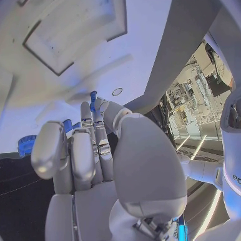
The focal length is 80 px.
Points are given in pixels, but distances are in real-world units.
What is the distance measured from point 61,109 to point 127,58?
12.4 centimetres

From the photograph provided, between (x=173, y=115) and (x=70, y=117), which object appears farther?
(x=173, y=115)

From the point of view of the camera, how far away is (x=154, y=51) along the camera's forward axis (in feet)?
0.39

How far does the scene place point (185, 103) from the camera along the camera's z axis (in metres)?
2.83

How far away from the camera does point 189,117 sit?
3.11 meters

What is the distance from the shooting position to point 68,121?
15.3 centimetres

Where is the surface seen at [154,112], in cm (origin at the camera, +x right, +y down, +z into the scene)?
(28.8, -5.7, 70.0)

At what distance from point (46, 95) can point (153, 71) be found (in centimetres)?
20.0

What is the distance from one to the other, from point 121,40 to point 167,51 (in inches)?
4.05

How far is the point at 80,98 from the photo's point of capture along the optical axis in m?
0.13

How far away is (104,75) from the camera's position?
0.12m

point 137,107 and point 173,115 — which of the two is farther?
point 173,115

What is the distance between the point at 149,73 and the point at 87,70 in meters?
0.14

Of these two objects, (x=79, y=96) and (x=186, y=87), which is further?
(x=186, y=87)

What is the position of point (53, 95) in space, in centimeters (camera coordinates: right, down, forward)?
(-8.9, -3.0, 9.1)

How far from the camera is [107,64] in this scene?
0.10 m

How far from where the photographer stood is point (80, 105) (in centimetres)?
14.4

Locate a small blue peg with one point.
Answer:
(93, 100)
